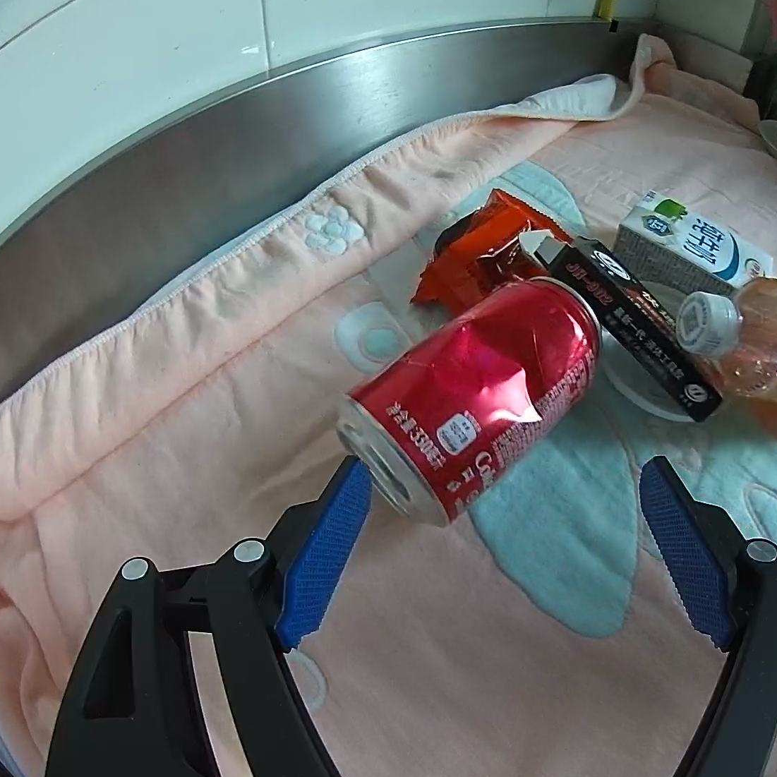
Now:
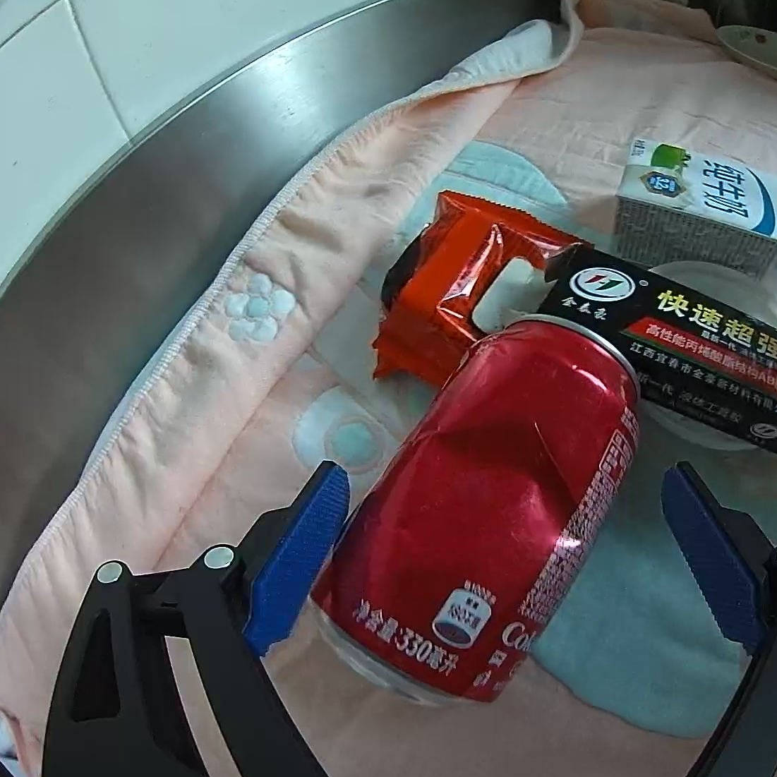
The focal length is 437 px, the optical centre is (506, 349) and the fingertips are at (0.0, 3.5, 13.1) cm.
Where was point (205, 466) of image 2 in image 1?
[259, 328]
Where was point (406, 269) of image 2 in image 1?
[456, 233]
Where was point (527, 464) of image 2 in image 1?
[521, 357]
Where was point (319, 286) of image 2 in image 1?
[384, 229]
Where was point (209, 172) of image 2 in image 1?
[319, 119]
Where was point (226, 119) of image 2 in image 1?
[348, 82]
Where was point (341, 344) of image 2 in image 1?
[390, 273]
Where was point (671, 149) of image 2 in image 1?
[674, 204]
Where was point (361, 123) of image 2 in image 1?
[445, 120]
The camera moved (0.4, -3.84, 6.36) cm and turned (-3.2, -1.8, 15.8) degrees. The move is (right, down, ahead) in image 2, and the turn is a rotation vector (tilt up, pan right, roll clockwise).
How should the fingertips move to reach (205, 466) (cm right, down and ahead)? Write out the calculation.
Match in image 1: (259, 328)
Lens distortion: too large to triangulate
Estimated depth ≈ 15.7 cm
Right of the camera ≈ -13.5 cm
Down from the camera ≈ 5.3 cm
Offset = (right, down, depth) - fingertips = (-13.5, 5.3, 15.7) - (0.0, 3.5, 13.1) = (-13.5, 1.8, 2.6) cm
Between the fingers? no
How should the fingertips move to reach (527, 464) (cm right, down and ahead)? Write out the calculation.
Match in image 1: (521, 357)
Lens distortion: small
With the camera's turn undone = (521, 357) rotated by (3.2, 1.8, -15.8) degrees = (533, 327)
Disparity in y = 327 - 464 = -137 px
Pixels from centre = 327 - 349 = -22 px
Depth = (focal length * move down - pixels from centre * move ahead) / disparity = (437 * (-3.84) - (-22) * 6.36) / (-137) = (-1678.08 - (-139.92)) / (-137) = -1538.16 / (-137) = 11.2 cm
Right of the camera = (x - centre x) * depth / focal length = (527 - 506) * 11.2 / 437 = 0.5 cm
Down from the camera = (y - centre y) * depth / focal length = (464 - 349) * 11.2 / 437 = 2.9 cm
Offset = (right, down, depth) - fingertips = (0.5, 2.9, 11.2) - (0.0, 3.5, 13.1) = (0.5, -0.6, -1.9) cm
Between the fingers? yes
